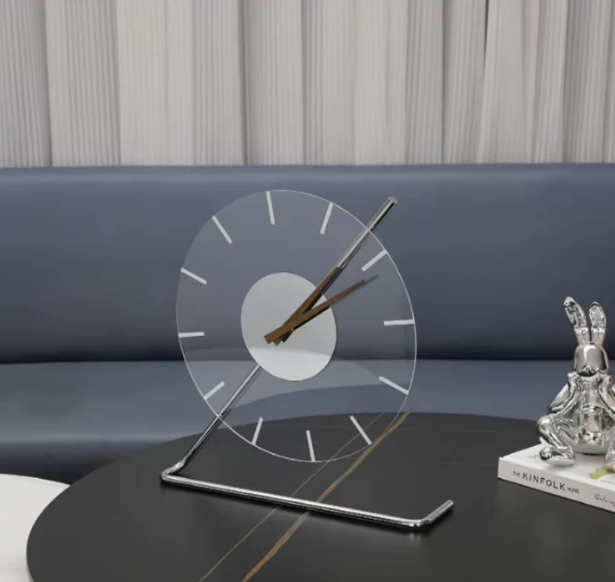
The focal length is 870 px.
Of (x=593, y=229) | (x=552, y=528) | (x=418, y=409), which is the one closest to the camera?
(x=552, y=528)

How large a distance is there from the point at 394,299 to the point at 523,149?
56.7 inches

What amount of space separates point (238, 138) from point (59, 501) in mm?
1411

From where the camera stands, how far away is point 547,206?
2105 mm

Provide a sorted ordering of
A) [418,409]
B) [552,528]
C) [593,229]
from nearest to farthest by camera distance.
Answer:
[552,528] < [418,409] < [593,229]

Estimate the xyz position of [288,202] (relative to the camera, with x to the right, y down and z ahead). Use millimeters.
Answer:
(-22, -104, 1020)

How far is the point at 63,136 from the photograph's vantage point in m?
2.31

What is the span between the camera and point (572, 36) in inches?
89.8

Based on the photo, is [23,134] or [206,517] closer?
[206,517]

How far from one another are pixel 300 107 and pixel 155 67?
0.39m

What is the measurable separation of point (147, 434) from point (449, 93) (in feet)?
4.02

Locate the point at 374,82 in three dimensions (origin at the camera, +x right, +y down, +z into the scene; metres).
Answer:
(0.17, -0.54, 2.24)

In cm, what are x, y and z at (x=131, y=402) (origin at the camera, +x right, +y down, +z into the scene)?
(-36, 23, 178)

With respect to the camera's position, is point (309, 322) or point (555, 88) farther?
point (555, 88)

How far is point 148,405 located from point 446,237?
83 centimetres

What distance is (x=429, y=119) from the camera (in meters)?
2.28

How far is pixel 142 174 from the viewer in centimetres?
214

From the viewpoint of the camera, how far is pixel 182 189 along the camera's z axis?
6.97 ft

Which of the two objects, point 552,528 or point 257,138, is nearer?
point 552,528

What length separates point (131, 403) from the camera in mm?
1777

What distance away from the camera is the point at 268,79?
227 centimetres

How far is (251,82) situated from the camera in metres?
2.29

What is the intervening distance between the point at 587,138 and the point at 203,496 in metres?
1.66
